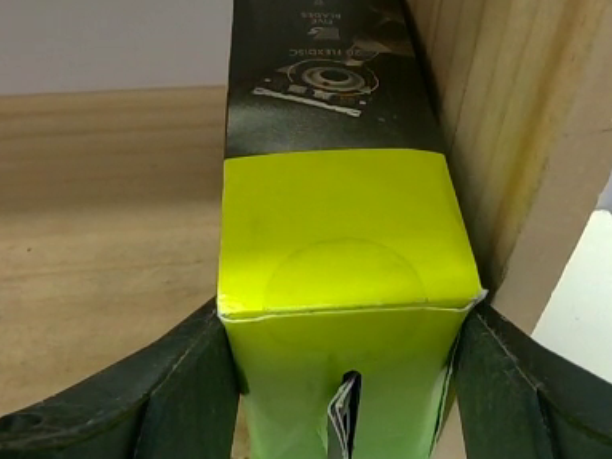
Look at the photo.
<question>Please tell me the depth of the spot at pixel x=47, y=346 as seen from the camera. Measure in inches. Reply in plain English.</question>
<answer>The scene depth at the spot at pixel x=47, y=346 is 9.1 inches.</answer>
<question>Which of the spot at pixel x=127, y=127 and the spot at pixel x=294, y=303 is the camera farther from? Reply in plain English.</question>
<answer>Given the spot at pixel x=127, y=127 and the spot at pixel x=294, y=303, the farther one from the lens is the spot at pixel x=127, y=127.</answer>
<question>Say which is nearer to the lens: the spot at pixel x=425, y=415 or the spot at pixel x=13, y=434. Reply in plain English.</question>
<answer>Depth-wise, of the spot at pixel x=425, y=415 and the spot at pixel x=13, y=434, the nearer is the spot at pixel x=13, y=434.</answer>
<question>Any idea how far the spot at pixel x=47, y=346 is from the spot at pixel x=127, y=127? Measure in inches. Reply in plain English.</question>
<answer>The actual distance between the spot at pixel x=47, y=346 and the spot at pixel x=127, y=127 is close to 4.7 inches.</answer>
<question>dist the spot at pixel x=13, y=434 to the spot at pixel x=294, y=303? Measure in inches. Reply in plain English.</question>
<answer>As the crow flies, the spot at pixel x=13, y=434 to the spot at pixel x=294, y=303 is 2.4 inches.</answer>
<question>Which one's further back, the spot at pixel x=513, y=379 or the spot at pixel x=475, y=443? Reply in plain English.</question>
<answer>In terms of distance to the camera, between the spot at pixel x=513, y=379 and the spot at pixel x=475, y=443 the larger belongs to the spot at pixel x=475, y=443.</answer>
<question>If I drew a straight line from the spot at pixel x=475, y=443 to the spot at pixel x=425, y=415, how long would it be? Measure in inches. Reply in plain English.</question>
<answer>Measured point to point, the spot at pixel x=475, y=443 and the spot at pixel x=425, y=415 are 1.2 inches apart.</answer>
